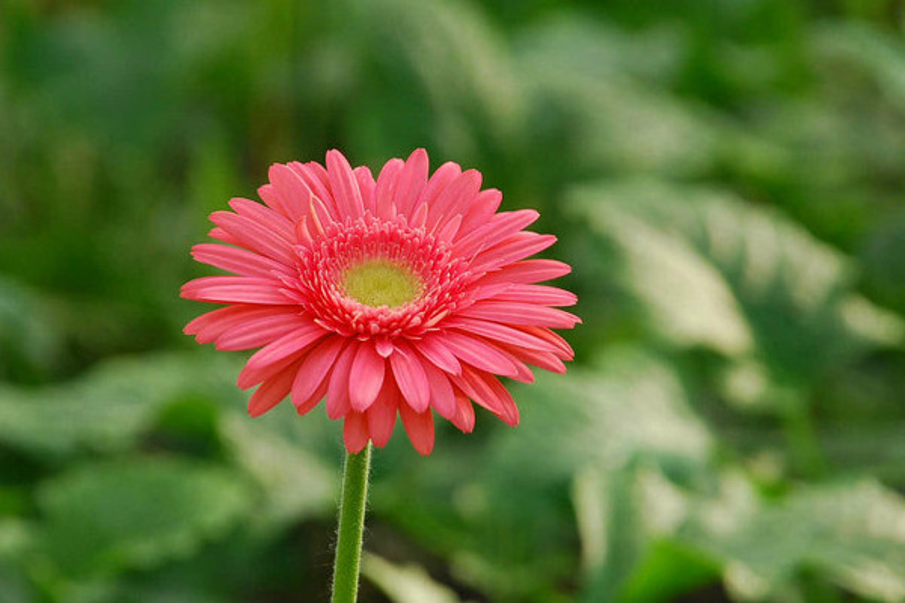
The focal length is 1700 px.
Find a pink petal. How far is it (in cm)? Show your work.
Pixel: (521, 314)
Edges: (462, 311), (579, 320)
Size in the image = sqrt((579 - 462)**2 + (320 - 311)**2) = 117 px
True size ~ 2.9 cm
Depth = focal length * true size / size in the image = 1700 * 2.9 / 117 = 42.1 cm
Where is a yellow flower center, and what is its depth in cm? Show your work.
Pixel: (382, 284)
Edges: (343, 279), (423, 288)
Size in the image = sqrt((423 - 343)**2 + (288 - 279)**2) = 81 px
True size ~ 2.2 cm
Depth = focal length * true size / size in the image = 1700 * 2.2 / 81 = 46.2 cm
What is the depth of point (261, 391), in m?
0.415
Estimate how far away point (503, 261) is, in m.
0.441
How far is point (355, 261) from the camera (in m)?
0.454
